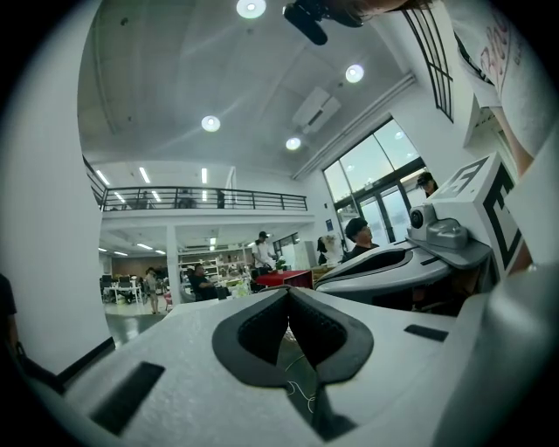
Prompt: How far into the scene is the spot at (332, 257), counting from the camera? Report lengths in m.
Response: The depth is 4.855 meters.

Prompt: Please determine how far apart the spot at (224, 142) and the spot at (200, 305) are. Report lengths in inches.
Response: About 211.4 inches.

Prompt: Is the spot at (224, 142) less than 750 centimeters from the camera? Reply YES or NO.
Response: YES

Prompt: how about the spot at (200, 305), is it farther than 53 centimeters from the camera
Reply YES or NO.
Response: YES

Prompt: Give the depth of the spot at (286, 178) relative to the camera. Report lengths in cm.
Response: 632.3 centimeters from the camera.

